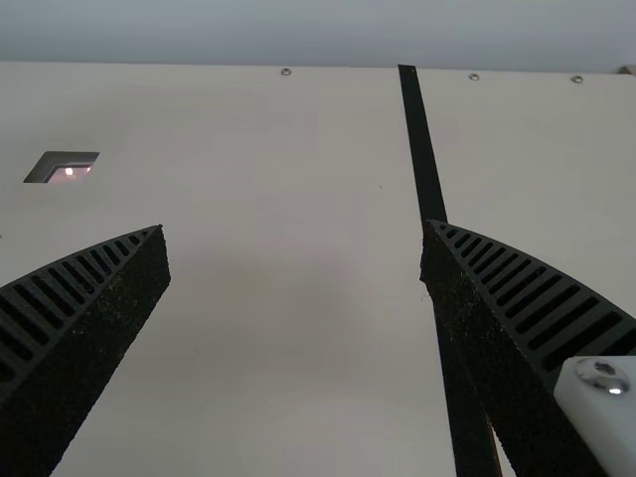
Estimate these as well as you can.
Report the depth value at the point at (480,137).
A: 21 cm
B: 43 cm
B: 43 cm
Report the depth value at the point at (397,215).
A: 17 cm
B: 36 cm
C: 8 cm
B: 36 cm
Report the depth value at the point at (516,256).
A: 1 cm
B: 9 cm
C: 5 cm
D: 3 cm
B: 9 cm
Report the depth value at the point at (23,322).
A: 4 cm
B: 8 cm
B: 8 cm
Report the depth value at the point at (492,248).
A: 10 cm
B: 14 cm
A: 10 cm
